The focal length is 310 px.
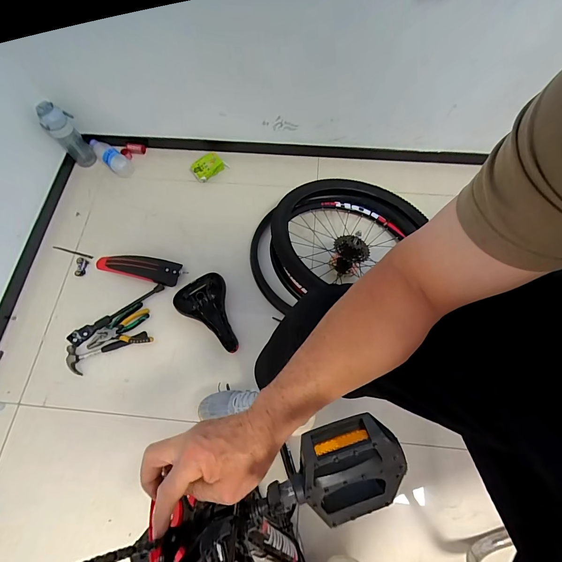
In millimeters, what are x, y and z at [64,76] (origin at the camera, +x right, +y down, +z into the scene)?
(-578, -544, 837)

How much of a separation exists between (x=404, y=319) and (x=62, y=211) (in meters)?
1.16

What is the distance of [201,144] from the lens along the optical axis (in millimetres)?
1113

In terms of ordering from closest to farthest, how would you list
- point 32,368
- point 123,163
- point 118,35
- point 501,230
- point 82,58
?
point 501,230, point 118,35, point 82,58, point 32,368, point 123,163

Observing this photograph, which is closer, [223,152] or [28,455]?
[28,455]

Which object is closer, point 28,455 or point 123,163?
point 28,455

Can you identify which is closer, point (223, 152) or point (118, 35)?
point (118, 35)

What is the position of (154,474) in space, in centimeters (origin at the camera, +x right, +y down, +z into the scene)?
(-13.2, 20.1, 32.8)

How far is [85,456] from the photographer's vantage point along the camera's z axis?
819 mm

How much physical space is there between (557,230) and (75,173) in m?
1.29

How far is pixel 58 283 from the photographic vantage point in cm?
97.9

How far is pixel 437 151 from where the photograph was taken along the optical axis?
1050 millimetres

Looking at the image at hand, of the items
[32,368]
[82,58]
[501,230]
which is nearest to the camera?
[501,230]

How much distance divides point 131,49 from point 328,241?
677 millimetres

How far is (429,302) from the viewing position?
0.31 m

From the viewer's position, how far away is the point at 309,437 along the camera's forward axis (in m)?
0.26

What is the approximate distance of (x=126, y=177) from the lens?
1.08 meters

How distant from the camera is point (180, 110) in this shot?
90.1cm

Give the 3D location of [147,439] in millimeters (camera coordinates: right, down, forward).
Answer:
(-351, 418, 826)

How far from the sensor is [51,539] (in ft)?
2.47

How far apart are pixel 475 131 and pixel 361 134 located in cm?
35.6

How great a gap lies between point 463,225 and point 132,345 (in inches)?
35.19

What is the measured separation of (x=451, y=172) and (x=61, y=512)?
58.06 inches
